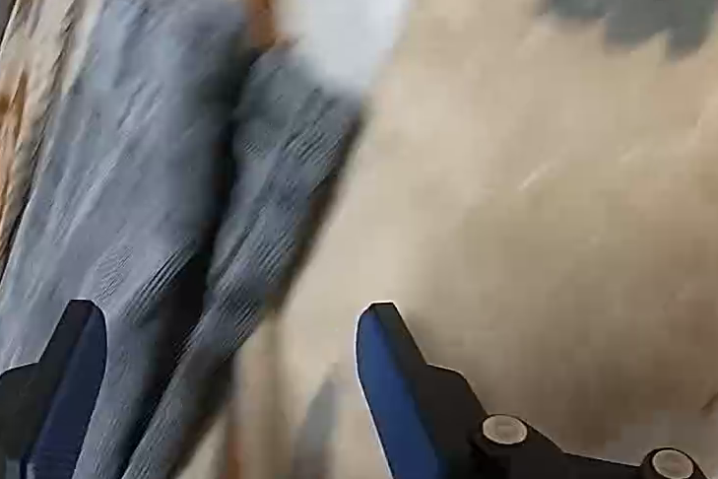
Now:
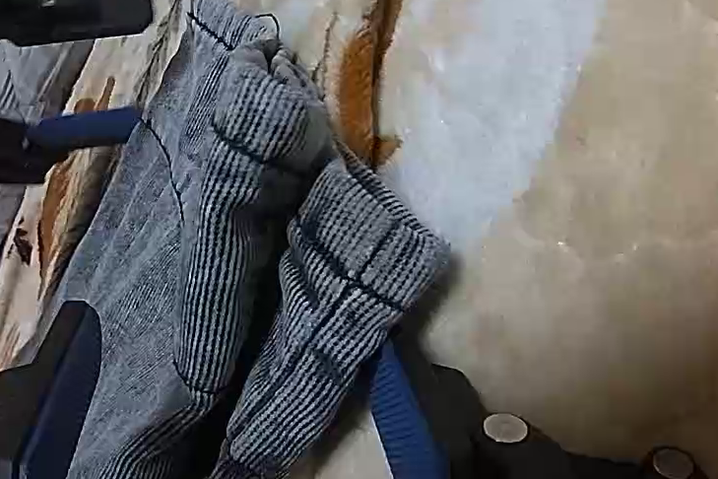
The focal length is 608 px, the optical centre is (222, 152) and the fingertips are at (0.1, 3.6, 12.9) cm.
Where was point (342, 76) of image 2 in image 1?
[246, 1]
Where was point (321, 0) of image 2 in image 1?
out of view
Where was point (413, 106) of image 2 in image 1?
[304, 10]
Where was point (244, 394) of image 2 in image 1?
[218, 245]
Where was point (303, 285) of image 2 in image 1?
[254, 145]
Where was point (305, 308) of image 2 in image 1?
[259, 161]
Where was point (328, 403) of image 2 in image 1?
[289, 232]
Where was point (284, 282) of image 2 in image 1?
[233, 138]
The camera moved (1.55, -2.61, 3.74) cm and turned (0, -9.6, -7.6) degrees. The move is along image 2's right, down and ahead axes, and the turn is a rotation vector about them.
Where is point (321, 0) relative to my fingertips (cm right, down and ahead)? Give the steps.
In image 1: out of view, so can't triangulate
Depth by eye ≈ 19.5 cm
Right of the camera ≈ 3.3 cm
Down from the camera ≈ -5.0 cm
From the fingertips = (right, down, depth) − fingertips = (3.3, -5.0, 19.5) − (0.1, 3.6, 12.9) = (3.2, -8.6, 6.6) cm
Is that point where the fingertips would close? no
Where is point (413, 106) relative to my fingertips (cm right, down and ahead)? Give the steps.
In image 1: (304, 10)
Lens distortion: small
Corrected for the turn = (304, 10) rotated by (0, 9.6, 7.6) degrees = (430, 24)
Parallax in y = 24 − 106 = -82 px
Pixels from centre = 24 − 152 = -128 px
Depth = (focal length × move down − pixels from centre × move ahead) / parallax = (608 × (-2.61) − (-128) × 3.74) / (-82) = (-1586.88 − (-478.72)) / (-82) = -1108.16 / (-82) = 13.5 cm
Right of the camera ≈ 4.4 cm
Down from the camera ≈ -1.1 cm
From the fingertips = (right, down, depth) − fingertips = (4.4, -1.1, 13.5) − (0.1, 3.6, 12.9) = (4.3, -4.7, 0.6) cm
Is that point where the fingertips would close? no
